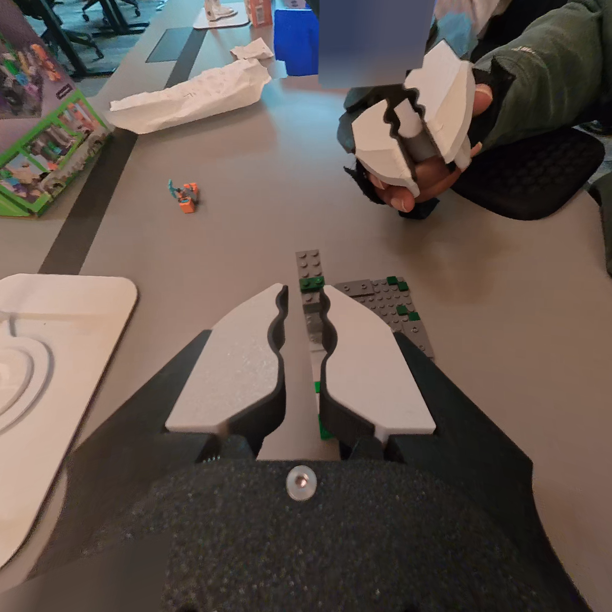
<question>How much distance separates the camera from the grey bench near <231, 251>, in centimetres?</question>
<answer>About 27.7 centimetres from the camera.</answer>
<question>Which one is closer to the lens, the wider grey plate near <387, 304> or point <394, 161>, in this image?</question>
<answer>Point <394, 161> is nearer the lens.</answer>
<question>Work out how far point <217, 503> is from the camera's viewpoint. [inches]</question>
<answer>Point <217, 503> sits about 1.8 inches away.</answer>
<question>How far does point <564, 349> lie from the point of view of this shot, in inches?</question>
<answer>Maybe 8.1 inches.</answer>
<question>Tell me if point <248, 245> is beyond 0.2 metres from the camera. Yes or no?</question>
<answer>Yes.</answer>
